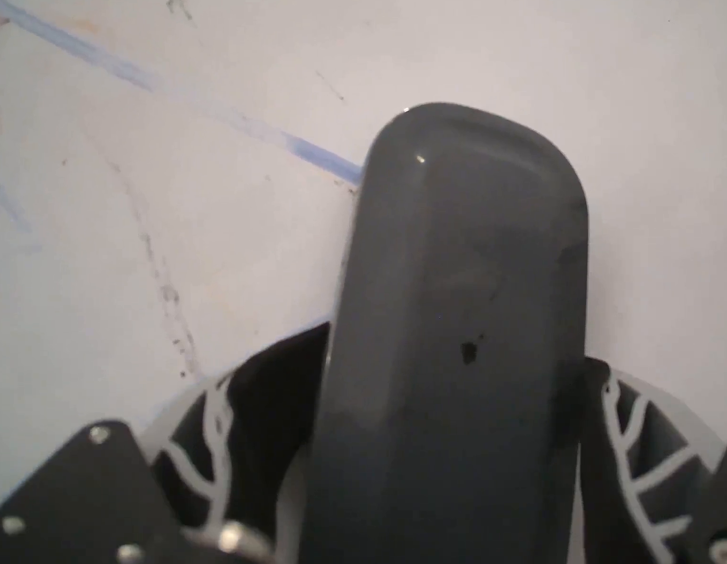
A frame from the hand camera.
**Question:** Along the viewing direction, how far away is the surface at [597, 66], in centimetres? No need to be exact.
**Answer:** 14 centimetres

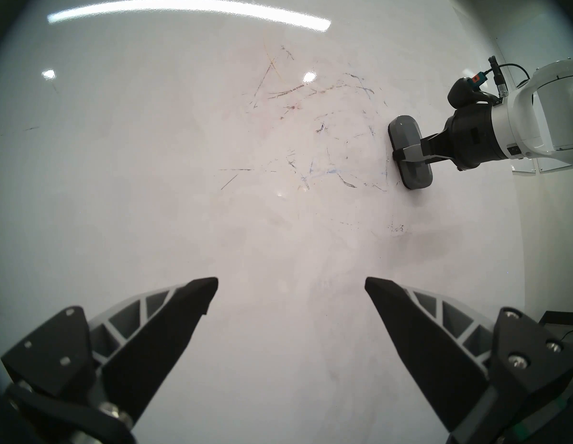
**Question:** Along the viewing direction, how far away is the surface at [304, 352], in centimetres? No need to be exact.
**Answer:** 28 centimetres

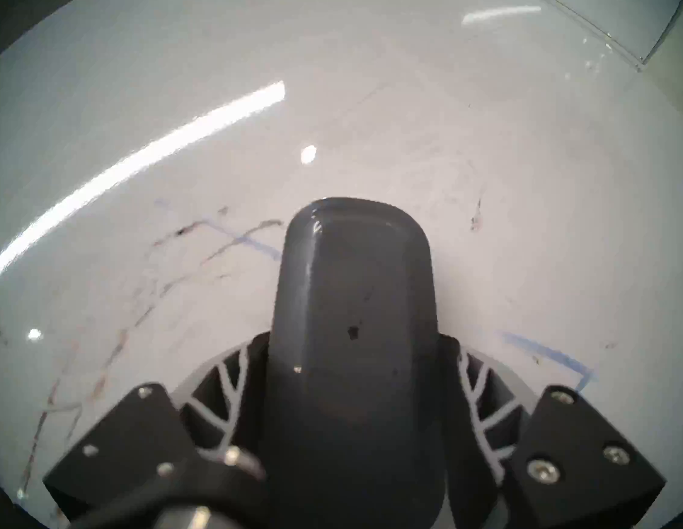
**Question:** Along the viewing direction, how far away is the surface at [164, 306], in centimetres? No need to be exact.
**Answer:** 12 centimetres

